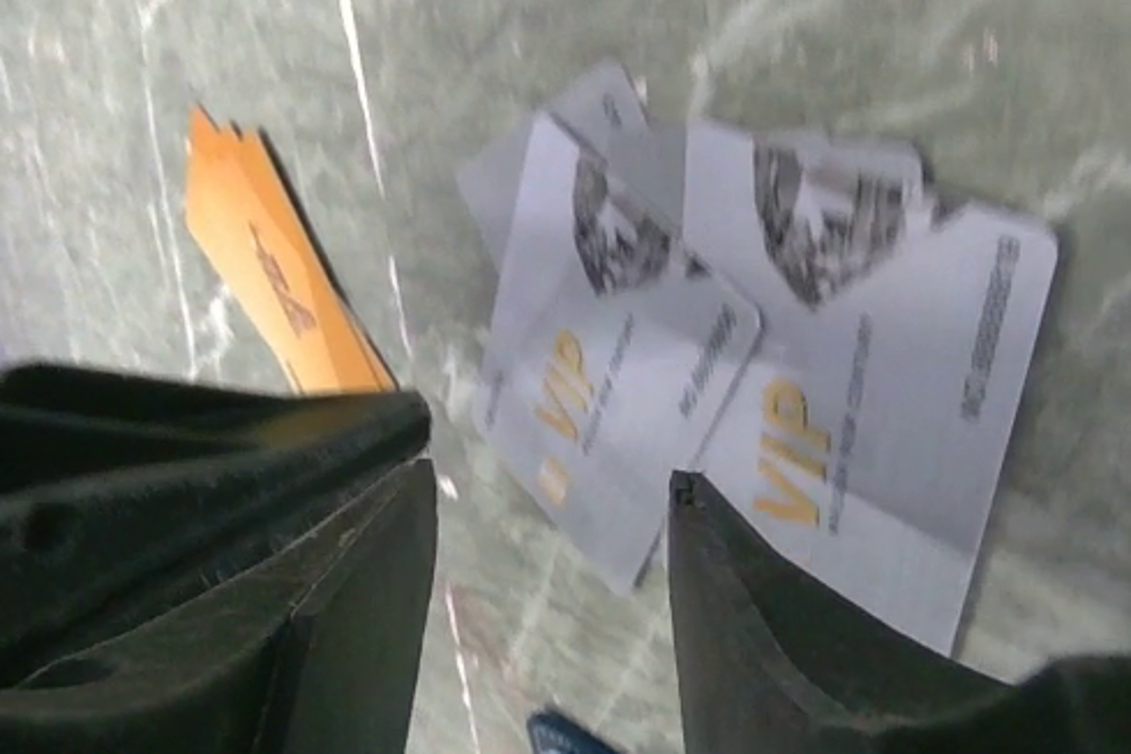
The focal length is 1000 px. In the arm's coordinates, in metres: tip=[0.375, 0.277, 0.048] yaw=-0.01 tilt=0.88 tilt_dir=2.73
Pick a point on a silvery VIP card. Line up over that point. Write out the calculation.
Silvery VIP card: pixel (626, 330)
Spot straight below the gripper: (691, 404)
Gap right in the image ~ -0.015 m
Gap up in the image ~ 0.008 m
Image right, in the arm's axes = (cos(yaw), sin(yaw)) = (cos(-0.01), sin(-0.01)) = (1.000, -0.010)
Image up, in the arm's axes = (-sin(yaw), cos(yaw)) = (0.010, 1.000)
Move = gap right * image right + gap up * image up = -0.015 * (1.000, -0.010) + 0.008 * (0.010, 1.000) = (-0.015, 0.008) m
New position = tip + move = (0.375, 0.277) + (-0.015, 0.008) = (0.360, 0.285) m
Length of the move = sqrt((-0.015)**2 + 0.008**2) = 0.017 m
Lined up already (within 0.02 m)? 0.017 < 0.02, so yes
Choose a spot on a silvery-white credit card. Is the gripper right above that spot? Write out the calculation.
Silvery-white credit card: pixel (598, 104)
Spot straight below the gripper: (691, 404)
Gap right in the image ~ -0.023 m
Gap up in the image ~ 0.046 m
Image right, in the arm's axes = (cos(yaw), sin(yaw)) = (cos(-0.01), sin(-0.01)) = (1.000, -0.010)
Image up, in the arm's axes = (-sin(yaw), cos(yaw)) = (0.010, 1.000)
Move = gap right * image right + gap up * image up = -0.023 * (1.000, -0.010) + 0.046 * (0.010, 1.000) = (-0.023, 0.046) m
New position = tip + move = (0.375, 0.277) + (-0.023, 0.046) = (0.352, 0.323) m
Length of the move = sqrt((-0.023)**2 + 0.046**2) = 0.051 m
Lined up (within 0.02 m)? 0.051 >= 0.02, so no
